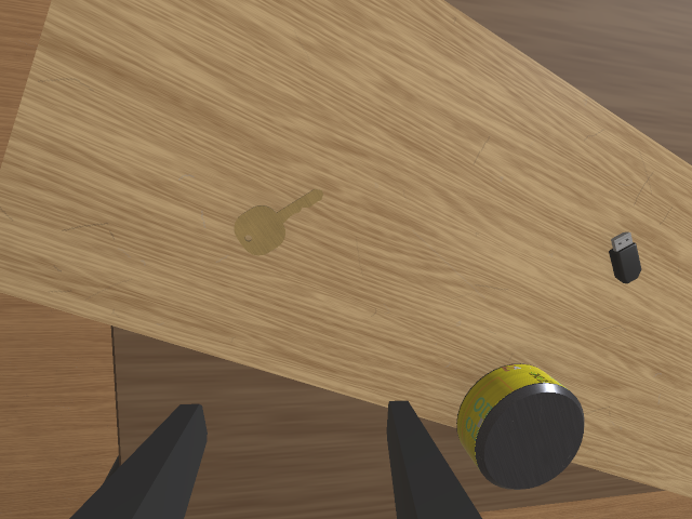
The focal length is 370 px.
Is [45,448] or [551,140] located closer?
[551,140]

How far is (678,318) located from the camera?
30.2 centimetres

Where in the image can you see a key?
[269,224]

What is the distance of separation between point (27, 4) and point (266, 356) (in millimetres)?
941

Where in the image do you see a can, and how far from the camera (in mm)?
[520,426], 249 mm

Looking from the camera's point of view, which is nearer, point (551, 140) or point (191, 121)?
point (191, 121)

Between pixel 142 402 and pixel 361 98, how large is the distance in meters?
0.23

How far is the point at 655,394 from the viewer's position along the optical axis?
0.32 meters

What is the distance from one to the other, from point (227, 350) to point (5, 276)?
12.4 centimetres

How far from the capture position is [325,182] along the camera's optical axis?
22.2cm

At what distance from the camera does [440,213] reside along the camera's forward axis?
0.791ft

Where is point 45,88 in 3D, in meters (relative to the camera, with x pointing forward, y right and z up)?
(0.185, -0.150, 0.086)

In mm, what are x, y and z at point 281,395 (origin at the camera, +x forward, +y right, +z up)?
(251, -43, -92)

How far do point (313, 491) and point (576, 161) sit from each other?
299 mm

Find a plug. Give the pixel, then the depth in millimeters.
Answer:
(625,258), 267 millimeters

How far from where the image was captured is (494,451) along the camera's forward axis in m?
0.25

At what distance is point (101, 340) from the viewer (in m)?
0.90

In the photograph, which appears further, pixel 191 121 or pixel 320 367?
pixel 320 367

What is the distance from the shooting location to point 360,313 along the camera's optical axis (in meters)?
0.25

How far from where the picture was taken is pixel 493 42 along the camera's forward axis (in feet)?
0.73
